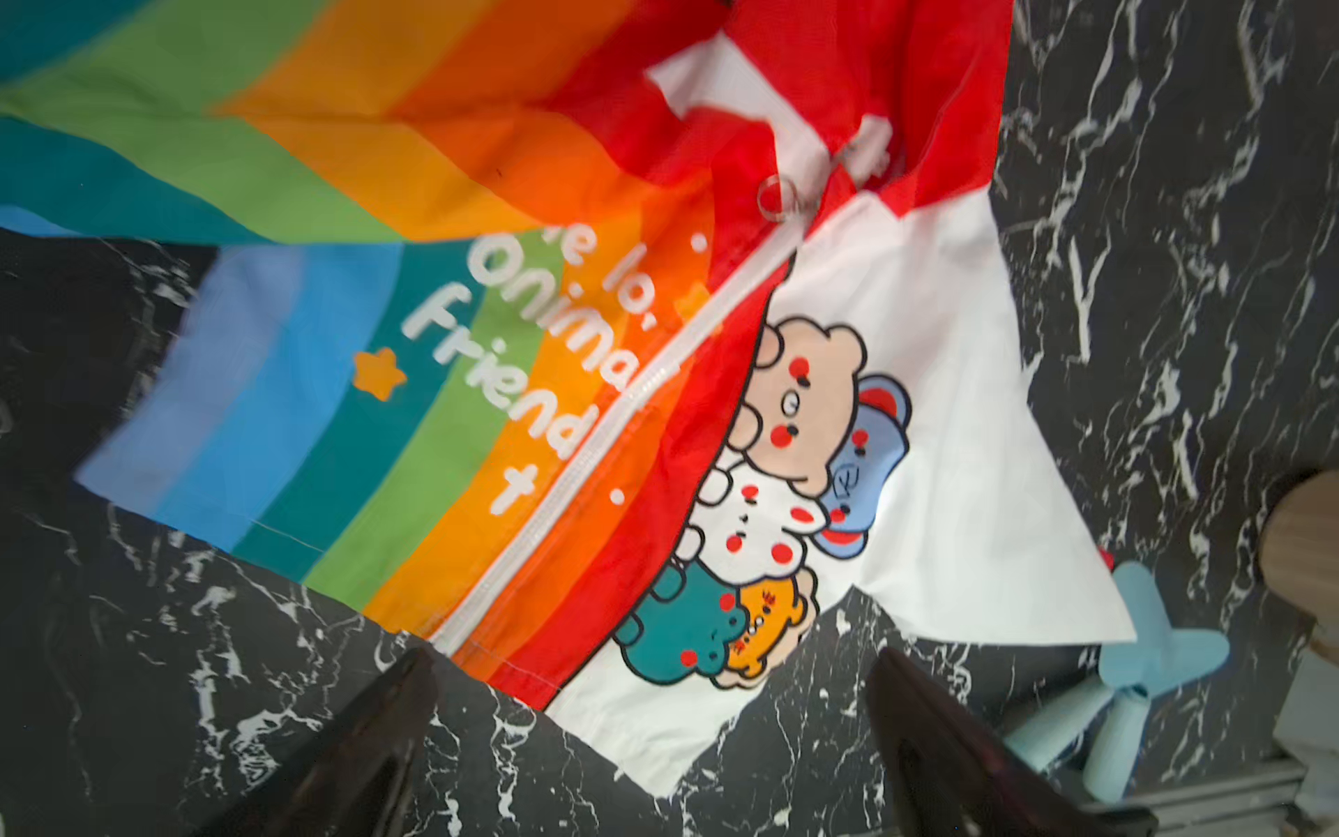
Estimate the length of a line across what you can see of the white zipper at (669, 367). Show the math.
True span: about 29.7 cm
Edges: (434, 646), (799, 214)
Span in the image = sqrt((799 - 434)^2 + (646 - 214)^2) = 566 px
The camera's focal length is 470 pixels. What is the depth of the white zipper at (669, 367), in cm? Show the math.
Distance = focal length * true span / span in the image = 470 * 29.7 / 566 = 24.7 cm
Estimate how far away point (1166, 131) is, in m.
0.293
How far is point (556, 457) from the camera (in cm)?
25.0
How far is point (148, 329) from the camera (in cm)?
21.7
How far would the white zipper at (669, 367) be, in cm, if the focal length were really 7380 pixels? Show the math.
Distance = focal length * true span / span in the image = 7380 * 29.7 / 566 = 387.3 cm
